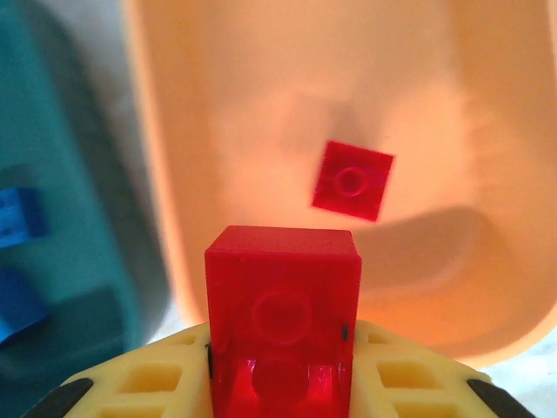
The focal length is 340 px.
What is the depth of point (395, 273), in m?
0.197
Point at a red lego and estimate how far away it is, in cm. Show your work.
Position in the image: (283, 285)
Edge pixels: (210, 322), (354, 322)
Size in pixels = 354 - 210 = 144 px
Physical size ≈ 2.9 cm
Depth = focal length * physical size / size in pixels = 340 * 2.9 / 144 = 6.8 cm
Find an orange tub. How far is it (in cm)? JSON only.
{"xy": [441, 84], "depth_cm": 18.8}
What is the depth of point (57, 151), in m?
0.210
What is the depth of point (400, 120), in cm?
19.2
